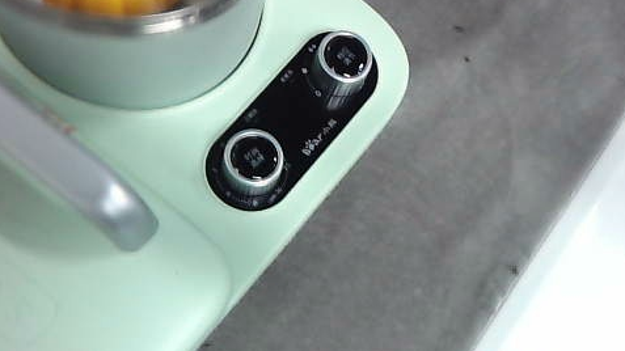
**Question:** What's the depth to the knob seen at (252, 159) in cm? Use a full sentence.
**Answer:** The distance from the camera to the knob seen at (252, 159) comes out to 32.6 centimeters.

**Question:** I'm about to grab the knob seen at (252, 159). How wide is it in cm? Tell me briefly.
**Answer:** For the knob seen at (252, 159), the width is 3.4 centimeters.

